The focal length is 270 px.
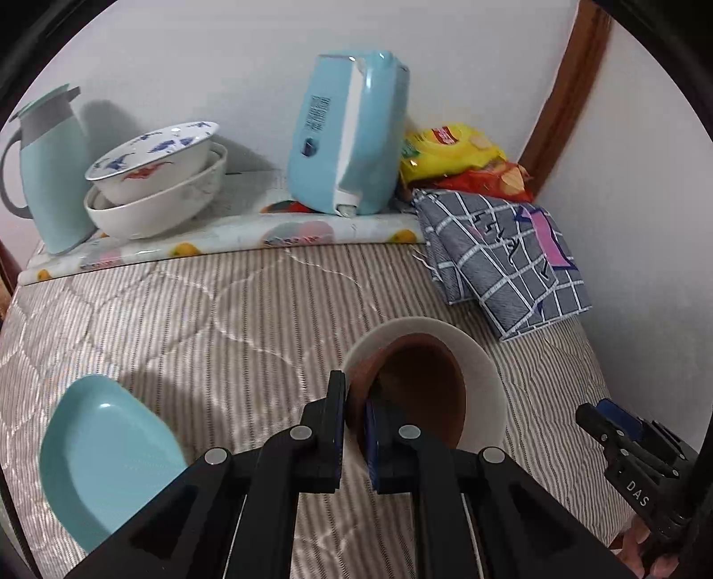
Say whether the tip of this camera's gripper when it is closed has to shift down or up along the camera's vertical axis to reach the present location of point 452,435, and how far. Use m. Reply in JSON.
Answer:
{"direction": "down", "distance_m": 0.028}

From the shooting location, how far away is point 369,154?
0.688 feet

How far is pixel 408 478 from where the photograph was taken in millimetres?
63

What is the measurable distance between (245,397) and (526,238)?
375 mm

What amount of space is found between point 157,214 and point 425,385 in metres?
0.278

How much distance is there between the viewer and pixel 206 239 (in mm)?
250

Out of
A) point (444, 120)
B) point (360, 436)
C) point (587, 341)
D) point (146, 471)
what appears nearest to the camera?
point (360, 436)

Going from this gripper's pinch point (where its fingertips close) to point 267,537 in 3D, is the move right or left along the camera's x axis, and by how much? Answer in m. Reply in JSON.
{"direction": "left", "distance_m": 0.017}

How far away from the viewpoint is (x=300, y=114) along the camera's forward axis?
0.847 ft

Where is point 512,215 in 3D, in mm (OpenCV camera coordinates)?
(208, -123, 298)

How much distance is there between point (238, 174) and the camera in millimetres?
364

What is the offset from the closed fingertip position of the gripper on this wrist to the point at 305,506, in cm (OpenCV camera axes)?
(-3.3, 10.4, 2.6)

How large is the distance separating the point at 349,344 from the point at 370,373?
13.2 cm

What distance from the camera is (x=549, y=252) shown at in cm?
31.1

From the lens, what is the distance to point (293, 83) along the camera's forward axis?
283mm

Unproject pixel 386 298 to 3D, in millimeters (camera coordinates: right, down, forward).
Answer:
(34, -11, 274)

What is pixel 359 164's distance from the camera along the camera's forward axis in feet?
0.722

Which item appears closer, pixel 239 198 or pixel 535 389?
pixel 535 389

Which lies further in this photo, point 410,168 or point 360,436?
point 410,168

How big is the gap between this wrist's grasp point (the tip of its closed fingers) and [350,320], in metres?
0.125

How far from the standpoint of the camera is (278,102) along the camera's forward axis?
302 millimetres

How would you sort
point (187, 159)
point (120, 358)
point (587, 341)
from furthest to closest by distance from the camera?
point (587, 341)
point (187, 159)
point (120, 358)

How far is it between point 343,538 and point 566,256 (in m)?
0.455

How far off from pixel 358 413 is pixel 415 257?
0.245 metres

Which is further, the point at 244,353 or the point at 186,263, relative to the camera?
the point at 186,263

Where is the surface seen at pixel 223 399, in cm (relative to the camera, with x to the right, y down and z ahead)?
(-10.1, 7.0, 18.9)

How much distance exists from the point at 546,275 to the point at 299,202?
34.5cm
